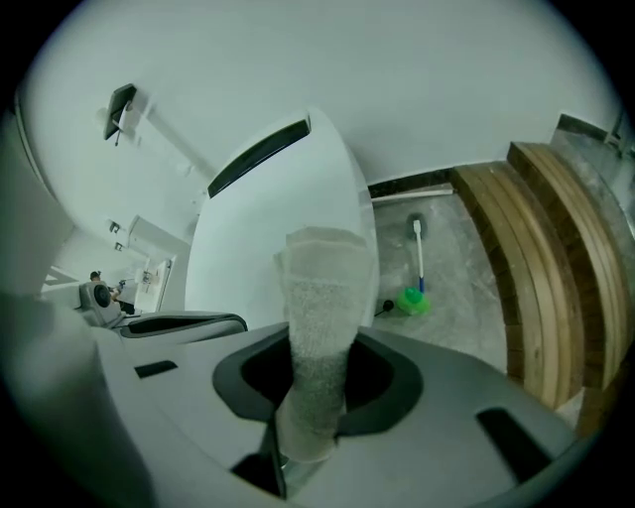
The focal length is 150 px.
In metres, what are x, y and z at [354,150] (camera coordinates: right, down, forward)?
(0.131, -0.384, 0.497)

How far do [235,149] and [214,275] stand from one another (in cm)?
54.8

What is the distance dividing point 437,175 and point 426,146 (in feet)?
0.553

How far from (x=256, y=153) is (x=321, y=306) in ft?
1.012

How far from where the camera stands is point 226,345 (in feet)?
0.197

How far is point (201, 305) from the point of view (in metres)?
0.219

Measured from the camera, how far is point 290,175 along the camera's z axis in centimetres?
20.5

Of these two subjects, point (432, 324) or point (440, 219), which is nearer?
point (432, 324)

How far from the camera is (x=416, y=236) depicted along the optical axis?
0.525 m

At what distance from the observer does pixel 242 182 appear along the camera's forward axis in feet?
0.860

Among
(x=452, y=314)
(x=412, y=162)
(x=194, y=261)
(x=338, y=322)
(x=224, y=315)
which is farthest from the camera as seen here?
(x=412, y=162)

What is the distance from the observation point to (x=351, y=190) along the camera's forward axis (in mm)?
154

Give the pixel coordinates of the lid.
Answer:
[269,229]

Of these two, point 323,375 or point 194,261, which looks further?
point 194,261

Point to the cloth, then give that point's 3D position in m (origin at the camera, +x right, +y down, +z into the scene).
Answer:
[322,328], at (0.001, 0.039, 0.071)

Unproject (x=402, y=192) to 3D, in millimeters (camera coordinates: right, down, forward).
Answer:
(379, -270, 615)

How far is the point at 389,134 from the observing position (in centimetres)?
42.5

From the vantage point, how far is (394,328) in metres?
0.450

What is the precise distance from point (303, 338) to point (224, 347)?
4.0 centimetres
